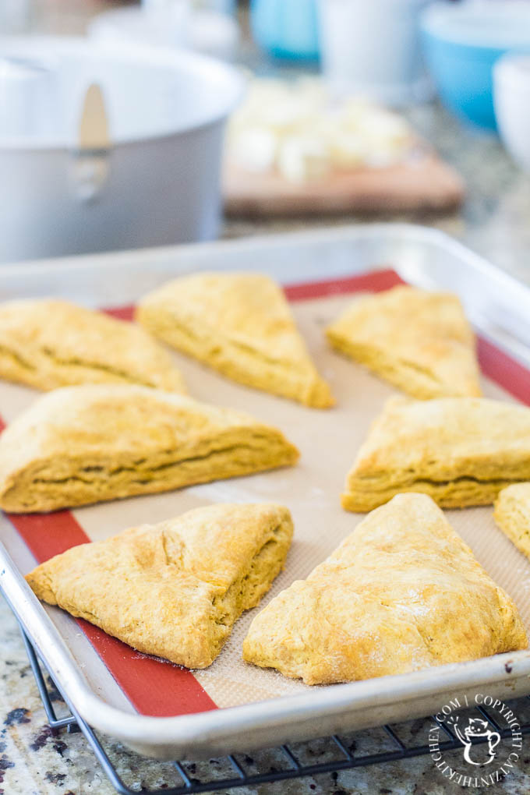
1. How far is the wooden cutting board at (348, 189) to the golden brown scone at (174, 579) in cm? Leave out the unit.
55.0
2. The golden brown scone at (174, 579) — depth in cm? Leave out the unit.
62.7
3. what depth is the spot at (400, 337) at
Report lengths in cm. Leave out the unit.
82.8
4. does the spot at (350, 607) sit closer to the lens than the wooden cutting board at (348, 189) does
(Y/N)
Y
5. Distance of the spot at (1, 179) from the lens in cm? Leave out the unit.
84.6
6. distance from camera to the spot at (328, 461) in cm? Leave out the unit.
75.1
